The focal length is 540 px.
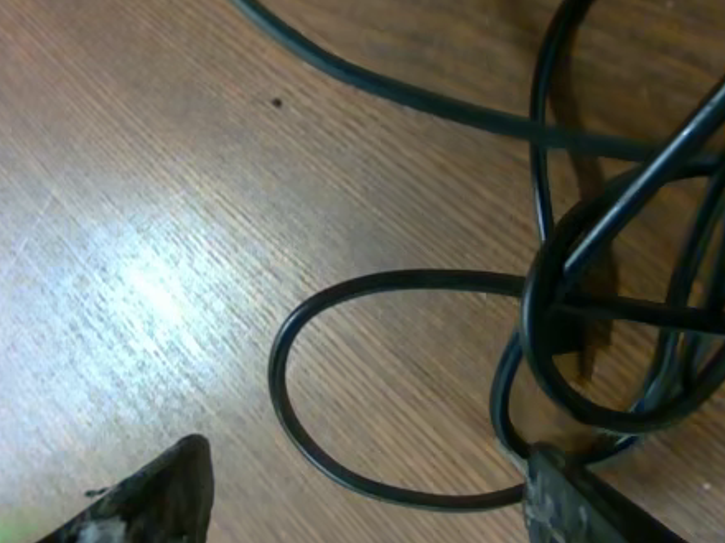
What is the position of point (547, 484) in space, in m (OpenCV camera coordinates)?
(0.030, 0.034, 0.084)

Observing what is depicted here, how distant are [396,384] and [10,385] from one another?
168 mm

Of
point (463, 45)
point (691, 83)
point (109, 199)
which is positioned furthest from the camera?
point (109, 199)

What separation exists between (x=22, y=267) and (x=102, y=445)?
0.268 feet

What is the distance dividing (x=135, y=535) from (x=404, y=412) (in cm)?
7.7

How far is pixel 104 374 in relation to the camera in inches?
7.37

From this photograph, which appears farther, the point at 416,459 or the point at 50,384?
the point at 50,384

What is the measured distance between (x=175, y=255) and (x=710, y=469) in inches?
6.05

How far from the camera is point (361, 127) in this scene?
0.144 m

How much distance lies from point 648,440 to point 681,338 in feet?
0.073

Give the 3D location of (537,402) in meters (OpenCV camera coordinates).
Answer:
(0.039, 0.029, 0.118)

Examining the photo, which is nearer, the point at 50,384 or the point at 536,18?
the point at 536,18

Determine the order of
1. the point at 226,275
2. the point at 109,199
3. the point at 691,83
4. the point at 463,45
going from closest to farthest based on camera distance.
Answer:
the point at 691,83 < the point at 463,45 < the point at 226,275 < the point at 109,199

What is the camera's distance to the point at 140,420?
0.178 metres

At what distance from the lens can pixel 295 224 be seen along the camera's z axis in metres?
0.152

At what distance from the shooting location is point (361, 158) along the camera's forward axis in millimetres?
143

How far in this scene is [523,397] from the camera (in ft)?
0.393

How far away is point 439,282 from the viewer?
12.8 centimetres

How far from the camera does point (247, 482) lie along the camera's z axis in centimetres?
15.5

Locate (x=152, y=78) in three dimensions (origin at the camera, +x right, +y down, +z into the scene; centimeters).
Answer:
(-7.2, -6.6, 18.5)

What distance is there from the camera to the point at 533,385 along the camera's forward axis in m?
0.119

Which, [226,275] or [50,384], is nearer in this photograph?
[226,275]

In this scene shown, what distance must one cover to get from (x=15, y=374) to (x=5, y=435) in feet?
0.081
